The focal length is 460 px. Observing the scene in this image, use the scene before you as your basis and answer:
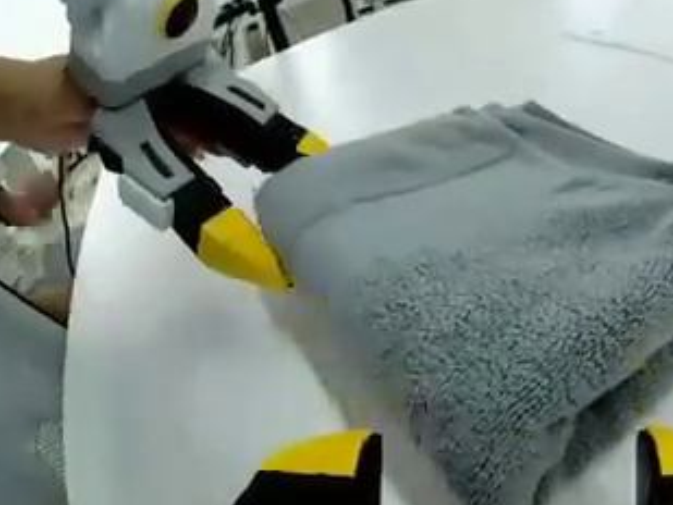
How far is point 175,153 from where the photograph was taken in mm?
218

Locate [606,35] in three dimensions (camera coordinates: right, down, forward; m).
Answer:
(0.274, -0.237, 0.392)

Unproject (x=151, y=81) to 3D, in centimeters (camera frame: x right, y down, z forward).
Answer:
(-10.2, -8.3, 21.6)

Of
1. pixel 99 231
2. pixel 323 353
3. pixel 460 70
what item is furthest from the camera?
pixel 99 231

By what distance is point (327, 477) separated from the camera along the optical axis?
0.086 metres

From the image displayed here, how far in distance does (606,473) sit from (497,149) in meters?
0.152

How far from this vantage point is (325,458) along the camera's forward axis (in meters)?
0.094

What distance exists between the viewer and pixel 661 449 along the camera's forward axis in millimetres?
76

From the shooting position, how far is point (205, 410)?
0.728ft

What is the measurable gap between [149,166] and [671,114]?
331 mm

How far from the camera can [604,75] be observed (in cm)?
32.4

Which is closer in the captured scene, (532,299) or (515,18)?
(532,299)

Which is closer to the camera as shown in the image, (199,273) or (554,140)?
(554,140)

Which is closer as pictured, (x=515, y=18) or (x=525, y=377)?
(x=525, y=377)

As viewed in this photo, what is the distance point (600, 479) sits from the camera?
0.123 meters

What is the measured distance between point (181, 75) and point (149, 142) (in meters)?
0.048

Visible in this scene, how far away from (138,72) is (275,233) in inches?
4.15

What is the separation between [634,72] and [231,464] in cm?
40.6

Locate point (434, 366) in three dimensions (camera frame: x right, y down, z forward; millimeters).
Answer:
(26, 32, 125)

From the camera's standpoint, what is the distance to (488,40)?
1.562 feet

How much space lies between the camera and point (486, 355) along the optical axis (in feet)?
0.389

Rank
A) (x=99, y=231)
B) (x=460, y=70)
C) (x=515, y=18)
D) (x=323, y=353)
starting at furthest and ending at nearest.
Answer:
(x=515, y=18) > (x=99, y=231) > (x=460, y=70) > (x=323, y=353)

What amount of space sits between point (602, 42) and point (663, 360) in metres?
0.386
